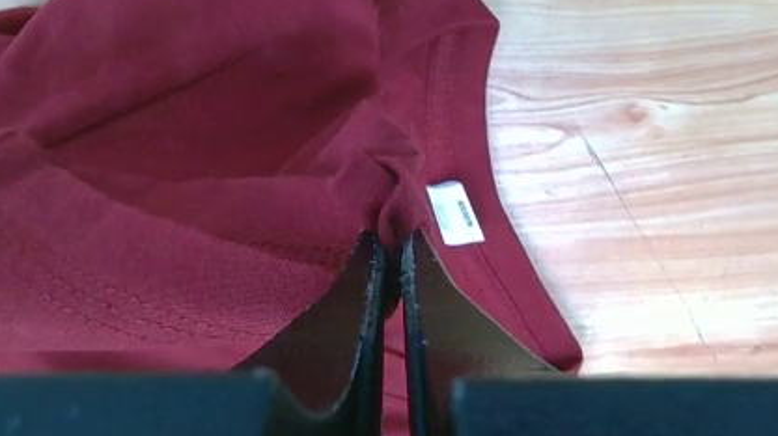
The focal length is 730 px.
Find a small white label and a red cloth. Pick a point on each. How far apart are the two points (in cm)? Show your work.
Small white label: pixel (450, 200), depth: about 29.2 cm
Red cloth: pixel (122, 174), depth: about 23.2 cm
Offset in the image plane: about 11.0 cm
Depth offset = 29.2 - 23.2 = 6.0 cm
Straight-line distance = sqrt(offset in the image plane^2 + depth offset^2) = sqrt(11.0^2 + 6.0^2) = 12.5 cm
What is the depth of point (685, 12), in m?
0.295
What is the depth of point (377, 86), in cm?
25.3
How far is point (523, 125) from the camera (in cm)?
29.9
